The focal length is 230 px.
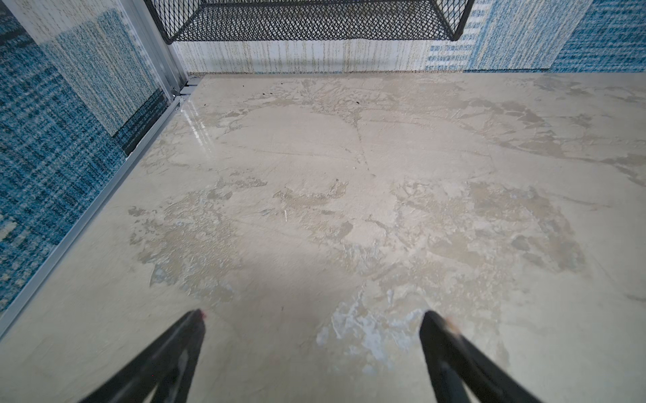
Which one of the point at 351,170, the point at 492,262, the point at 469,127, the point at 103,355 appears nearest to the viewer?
the point at 103,355

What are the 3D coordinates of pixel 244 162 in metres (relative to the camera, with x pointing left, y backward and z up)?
(0.075, -0.255, 0.034)

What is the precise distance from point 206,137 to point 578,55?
0.569 metres

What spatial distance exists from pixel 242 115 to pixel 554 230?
1.138ft

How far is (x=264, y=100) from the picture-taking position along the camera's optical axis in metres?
0.331

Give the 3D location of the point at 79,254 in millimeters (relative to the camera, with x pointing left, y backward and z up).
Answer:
(201, -197, -49)

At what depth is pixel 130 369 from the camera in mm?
65

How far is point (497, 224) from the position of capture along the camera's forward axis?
0.193 m

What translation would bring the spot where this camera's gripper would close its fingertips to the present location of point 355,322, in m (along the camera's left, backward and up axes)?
(-0.032, -0.061, -0.031)

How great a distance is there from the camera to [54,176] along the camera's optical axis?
0.836 feet

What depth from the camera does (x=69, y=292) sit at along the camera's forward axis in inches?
6.98

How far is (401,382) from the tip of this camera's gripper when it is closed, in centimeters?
8.7

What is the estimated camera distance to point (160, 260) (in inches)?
7.45

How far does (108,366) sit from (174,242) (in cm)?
8.4

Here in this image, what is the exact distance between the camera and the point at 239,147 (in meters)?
0.272

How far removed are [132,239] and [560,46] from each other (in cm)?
61.3

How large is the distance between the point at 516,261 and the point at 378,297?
0.369 ft

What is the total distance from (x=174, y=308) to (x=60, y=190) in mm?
228

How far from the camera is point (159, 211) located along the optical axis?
220 millimetres

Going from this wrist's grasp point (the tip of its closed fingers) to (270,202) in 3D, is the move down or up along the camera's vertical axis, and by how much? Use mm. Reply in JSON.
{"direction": "up", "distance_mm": 44}

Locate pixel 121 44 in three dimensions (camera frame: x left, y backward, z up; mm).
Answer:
(275, -330, 206)

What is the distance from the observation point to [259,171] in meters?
0.246

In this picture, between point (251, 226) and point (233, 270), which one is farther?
point (251, 226)

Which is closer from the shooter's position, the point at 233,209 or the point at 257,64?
the point at 233,209

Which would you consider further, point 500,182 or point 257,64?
point 257,64

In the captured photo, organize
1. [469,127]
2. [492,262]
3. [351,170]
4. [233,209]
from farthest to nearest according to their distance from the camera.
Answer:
1. [469,127]
2. [351,170]
3. [233,209]
4. [492,262]

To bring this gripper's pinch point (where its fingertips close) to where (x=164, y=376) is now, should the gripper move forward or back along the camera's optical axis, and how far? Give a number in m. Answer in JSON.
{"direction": "back", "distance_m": 0.021}
